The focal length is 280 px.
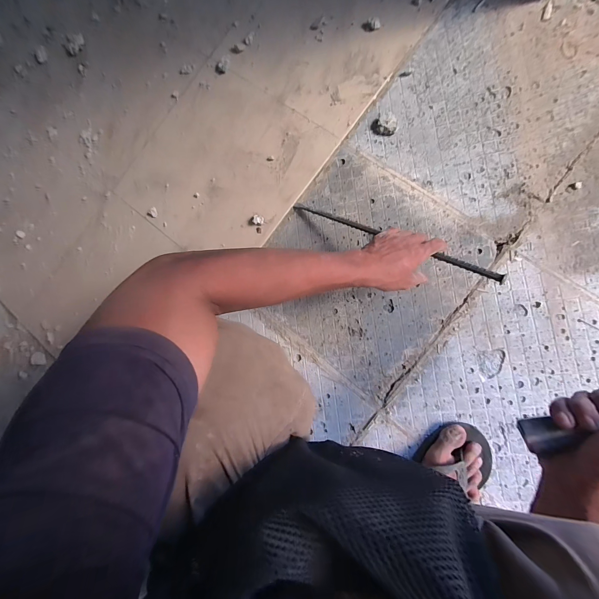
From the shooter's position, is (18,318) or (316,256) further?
(18,318)

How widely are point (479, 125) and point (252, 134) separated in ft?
1.526

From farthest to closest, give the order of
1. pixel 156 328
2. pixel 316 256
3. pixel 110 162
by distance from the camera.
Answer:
pixel 110 162
pixel 316 256
pixel 156 328

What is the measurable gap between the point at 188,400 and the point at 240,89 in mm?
711

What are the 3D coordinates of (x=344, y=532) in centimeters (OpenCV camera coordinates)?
(2.5, 13.0, 15.9)

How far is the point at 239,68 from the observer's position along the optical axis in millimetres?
643

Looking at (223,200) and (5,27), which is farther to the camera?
(5,27)

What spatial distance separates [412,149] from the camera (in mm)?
579

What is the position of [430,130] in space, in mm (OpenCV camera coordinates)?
(265, -342, 576)

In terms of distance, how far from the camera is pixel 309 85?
616 millimetres

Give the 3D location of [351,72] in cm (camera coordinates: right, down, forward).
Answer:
(11.1, -48.2, 60.3)

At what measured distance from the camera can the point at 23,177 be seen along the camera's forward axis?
0.712 m

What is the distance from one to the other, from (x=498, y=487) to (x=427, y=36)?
2.903ft

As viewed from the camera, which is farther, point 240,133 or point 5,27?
point 5,27

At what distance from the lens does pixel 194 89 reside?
65.8cm

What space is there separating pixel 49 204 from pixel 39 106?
0.254 meters

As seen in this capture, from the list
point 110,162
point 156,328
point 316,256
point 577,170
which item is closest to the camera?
point 156,328

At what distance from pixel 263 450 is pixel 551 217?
62.9 cm

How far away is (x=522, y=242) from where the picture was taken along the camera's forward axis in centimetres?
53.0

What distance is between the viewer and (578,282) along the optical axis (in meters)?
0.507

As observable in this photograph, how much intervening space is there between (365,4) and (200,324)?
0.789 m

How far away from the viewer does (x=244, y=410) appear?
23.6cm

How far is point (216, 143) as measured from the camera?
2.110 ft
